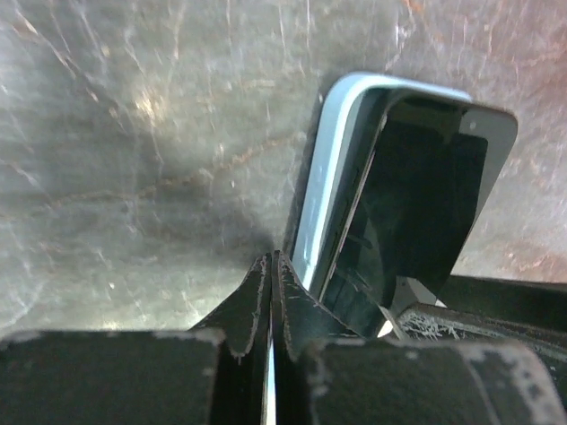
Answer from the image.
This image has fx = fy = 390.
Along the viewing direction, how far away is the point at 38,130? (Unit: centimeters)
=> ~9.3 centimeters.
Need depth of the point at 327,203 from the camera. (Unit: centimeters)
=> ~14.2 centimeters.
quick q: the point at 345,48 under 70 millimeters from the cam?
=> No.
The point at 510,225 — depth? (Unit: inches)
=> ~10.2 inches.
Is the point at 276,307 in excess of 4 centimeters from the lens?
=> Yes.
